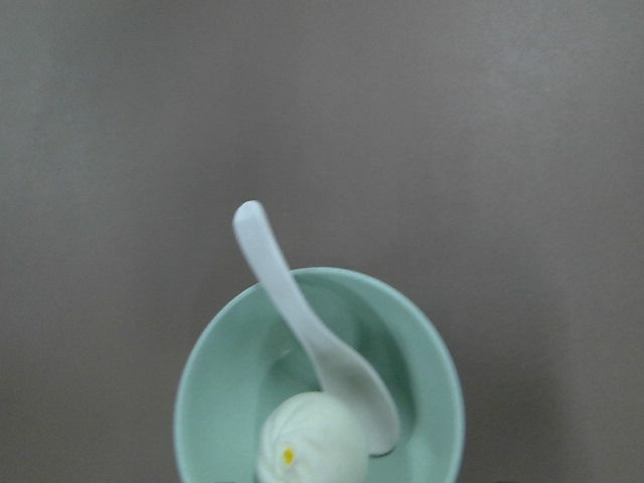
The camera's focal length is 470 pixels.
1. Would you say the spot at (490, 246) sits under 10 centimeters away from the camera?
no
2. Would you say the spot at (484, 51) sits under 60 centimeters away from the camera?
yes
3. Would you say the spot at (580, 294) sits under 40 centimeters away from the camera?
yes
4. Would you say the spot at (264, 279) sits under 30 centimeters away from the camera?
yes
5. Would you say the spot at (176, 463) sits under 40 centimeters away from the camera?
yes
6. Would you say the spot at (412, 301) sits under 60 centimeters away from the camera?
yes
